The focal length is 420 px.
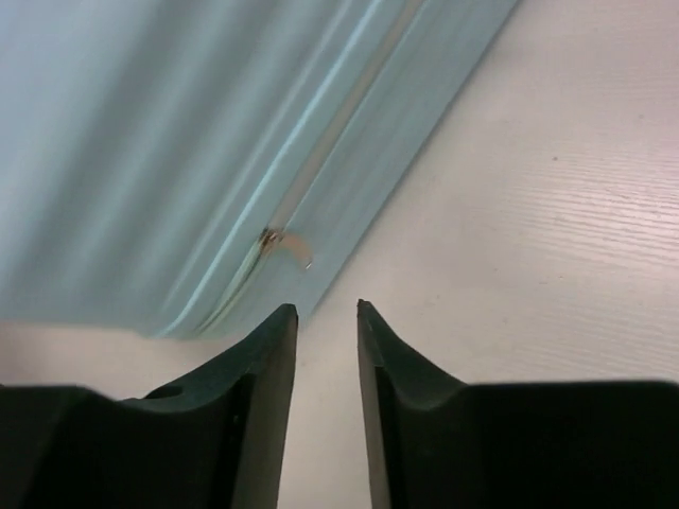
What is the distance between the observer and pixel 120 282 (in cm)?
21.5

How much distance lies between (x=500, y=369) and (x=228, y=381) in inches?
9.86

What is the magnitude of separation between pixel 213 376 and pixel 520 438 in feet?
0.214

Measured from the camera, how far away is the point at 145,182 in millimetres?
197

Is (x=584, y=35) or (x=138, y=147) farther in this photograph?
(x=584, y=35)

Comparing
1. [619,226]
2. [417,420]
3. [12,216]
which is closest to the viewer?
[417,420]

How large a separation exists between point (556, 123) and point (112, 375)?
50.4 centimetres

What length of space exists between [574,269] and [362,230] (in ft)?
0.513

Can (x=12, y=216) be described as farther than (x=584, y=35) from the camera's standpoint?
No

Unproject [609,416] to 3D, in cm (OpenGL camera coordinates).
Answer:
(2.1, -1.2, -3.2)

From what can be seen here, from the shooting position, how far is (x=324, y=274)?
13.23 inches

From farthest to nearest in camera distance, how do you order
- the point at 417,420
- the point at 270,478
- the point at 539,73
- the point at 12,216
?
the point at 539,73 > the point at 12,216 > the point at 270,478 > the point at 417,420

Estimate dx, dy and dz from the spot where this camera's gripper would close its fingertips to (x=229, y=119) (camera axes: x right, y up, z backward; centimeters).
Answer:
(-5.0, 8.8, -5.8)

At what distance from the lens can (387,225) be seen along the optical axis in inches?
13.54

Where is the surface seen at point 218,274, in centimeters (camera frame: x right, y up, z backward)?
(-7.3, -1.0, -24.7)

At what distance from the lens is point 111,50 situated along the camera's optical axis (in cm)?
16.3

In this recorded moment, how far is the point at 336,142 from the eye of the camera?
0.842 ft

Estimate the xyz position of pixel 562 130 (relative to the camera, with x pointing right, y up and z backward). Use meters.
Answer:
(0.156, 0.089, -0.293)

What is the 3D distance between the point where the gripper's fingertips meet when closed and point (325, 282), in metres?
0.197

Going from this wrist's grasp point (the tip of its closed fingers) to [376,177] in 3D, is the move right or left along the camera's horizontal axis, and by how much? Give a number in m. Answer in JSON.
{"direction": "right", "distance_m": 0.031}

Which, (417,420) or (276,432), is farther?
(276,432)

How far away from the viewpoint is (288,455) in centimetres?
35.2

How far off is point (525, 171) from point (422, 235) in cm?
8.7

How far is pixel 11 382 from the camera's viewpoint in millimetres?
568

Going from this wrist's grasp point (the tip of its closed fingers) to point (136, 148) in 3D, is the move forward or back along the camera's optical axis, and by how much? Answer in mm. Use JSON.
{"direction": "forward", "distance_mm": 38}

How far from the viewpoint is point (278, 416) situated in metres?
0.104
